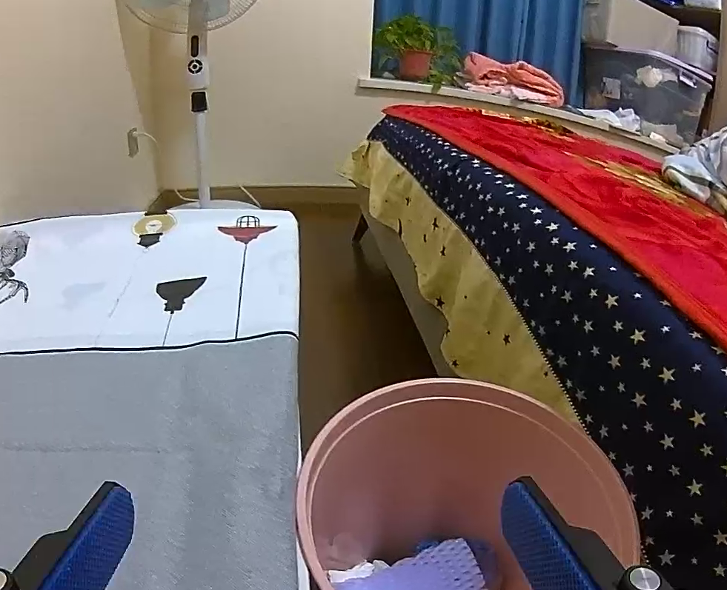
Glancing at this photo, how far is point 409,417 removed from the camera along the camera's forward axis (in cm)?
37.0

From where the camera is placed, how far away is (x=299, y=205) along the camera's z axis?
1734 millimetres

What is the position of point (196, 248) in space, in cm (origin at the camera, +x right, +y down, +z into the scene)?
(-20.7, -6.2, 54.2)

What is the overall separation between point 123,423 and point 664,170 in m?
1.068

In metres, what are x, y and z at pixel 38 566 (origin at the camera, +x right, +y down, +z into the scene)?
(-0.059, 0.048, 0.056)

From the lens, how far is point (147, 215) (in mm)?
599

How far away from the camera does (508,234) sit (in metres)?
0.483

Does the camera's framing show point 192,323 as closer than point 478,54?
Yes

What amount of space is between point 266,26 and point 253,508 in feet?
5.189

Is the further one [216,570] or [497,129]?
[497,129]

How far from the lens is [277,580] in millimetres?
199

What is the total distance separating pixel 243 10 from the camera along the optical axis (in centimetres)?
113.8

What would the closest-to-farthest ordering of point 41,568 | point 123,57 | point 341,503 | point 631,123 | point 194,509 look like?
point 41,568, point 194,509, point 341,503, point 123,57, point 631,123

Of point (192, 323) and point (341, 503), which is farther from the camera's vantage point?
point (192, 323)

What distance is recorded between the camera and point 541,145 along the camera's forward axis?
74.6cm

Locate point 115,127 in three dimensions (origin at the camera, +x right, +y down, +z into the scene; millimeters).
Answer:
(-682, -506, 1105)

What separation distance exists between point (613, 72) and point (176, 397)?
254.9 centimetres

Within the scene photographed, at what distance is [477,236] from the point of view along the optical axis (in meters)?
0.549

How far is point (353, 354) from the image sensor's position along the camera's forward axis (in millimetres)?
996

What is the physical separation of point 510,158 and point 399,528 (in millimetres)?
501

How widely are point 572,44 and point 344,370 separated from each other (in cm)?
230.3

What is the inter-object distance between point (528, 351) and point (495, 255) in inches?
4.89

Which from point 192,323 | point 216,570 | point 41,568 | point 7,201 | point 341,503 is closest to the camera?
point 41,568
